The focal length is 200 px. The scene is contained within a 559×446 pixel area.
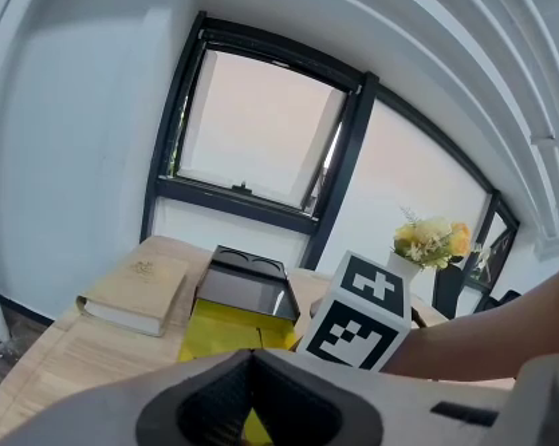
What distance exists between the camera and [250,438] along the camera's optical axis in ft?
0.54

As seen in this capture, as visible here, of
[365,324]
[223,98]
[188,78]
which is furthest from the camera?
[223,98]

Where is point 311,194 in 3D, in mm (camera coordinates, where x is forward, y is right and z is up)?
(1274, 200, 176)

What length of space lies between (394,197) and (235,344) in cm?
136.2

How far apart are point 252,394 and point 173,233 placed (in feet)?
3.59

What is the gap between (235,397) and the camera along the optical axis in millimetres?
69

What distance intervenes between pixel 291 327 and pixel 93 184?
83.4 centimetres

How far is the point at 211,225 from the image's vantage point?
105.1 cm

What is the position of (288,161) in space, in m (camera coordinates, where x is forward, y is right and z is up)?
(1.209, 0.059, 0.367)

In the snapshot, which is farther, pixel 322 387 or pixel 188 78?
pixel 188 78

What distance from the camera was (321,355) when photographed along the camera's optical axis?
0.462 ft

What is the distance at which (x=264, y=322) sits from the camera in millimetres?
368

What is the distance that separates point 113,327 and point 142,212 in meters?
0.78

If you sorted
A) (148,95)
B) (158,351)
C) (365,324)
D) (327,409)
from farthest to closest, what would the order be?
(148,95)
(158,351)
(365,324)
(327,409)

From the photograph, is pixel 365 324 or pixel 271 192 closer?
pixel 365 324

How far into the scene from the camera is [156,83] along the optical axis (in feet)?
2.14

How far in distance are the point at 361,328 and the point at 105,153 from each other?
34.54 inches

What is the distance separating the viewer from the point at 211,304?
1.100 ft

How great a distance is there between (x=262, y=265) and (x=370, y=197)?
99.0 centimetres

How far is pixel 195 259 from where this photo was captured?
0.60 m

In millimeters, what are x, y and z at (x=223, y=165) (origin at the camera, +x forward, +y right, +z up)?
(1145, -320, 343)

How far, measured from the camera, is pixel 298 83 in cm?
106.2

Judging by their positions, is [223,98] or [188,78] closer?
[188,78]
